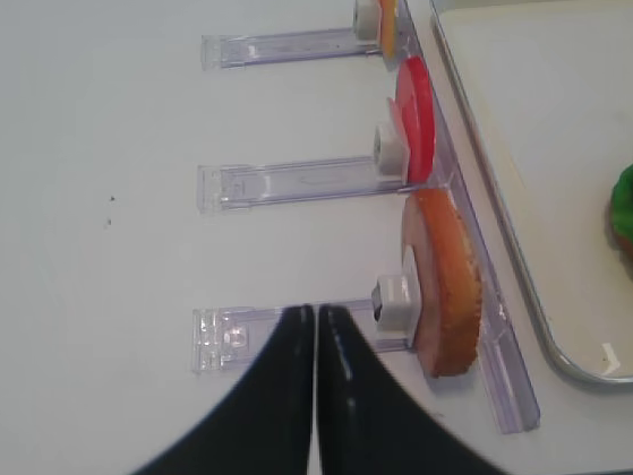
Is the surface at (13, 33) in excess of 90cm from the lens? Nope.
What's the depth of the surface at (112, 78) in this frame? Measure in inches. About 19.0in.
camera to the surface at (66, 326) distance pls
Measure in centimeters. About 36.0cm from the camera.
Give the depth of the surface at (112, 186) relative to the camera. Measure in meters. Roughly 0.418m from the viewpoint.
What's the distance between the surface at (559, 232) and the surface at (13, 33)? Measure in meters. About 0.516m apart.
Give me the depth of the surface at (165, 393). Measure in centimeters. The depth is 33.3cm.
